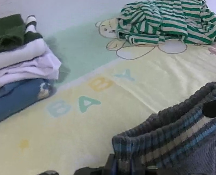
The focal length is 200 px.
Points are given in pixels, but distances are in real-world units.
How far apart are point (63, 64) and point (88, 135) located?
206mm

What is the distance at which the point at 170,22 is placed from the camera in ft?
1.445

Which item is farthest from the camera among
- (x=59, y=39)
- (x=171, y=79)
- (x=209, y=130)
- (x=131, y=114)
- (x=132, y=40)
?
(x=59, y=39)

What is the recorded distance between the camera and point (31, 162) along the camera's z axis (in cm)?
25.1

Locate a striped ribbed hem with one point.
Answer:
(170, 130)

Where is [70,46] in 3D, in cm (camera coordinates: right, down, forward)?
(-9.3, -10.2, 48.7)

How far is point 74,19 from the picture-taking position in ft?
1.817

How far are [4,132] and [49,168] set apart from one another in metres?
0.119

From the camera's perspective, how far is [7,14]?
44.6 centimetres

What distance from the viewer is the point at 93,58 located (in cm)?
43.0

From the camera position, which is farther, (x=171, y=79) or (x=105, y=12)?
(x=105, y=12)

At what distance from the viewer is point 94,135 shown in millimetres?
274

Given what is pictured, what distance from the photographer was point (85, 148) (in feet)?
0.848

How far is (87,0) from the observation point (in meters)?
0.540

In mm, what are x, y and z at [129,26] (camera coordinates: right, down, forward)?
(50, -149, 469)

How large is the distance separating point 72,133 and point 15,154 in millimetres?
94

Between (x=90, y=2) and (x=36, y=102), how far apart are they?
1.136 ft

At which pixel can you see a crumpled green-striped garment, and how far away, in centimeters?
[170, 22], 44.0 centimeters

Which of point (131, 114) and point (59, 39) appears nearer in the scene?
point (131, 114)
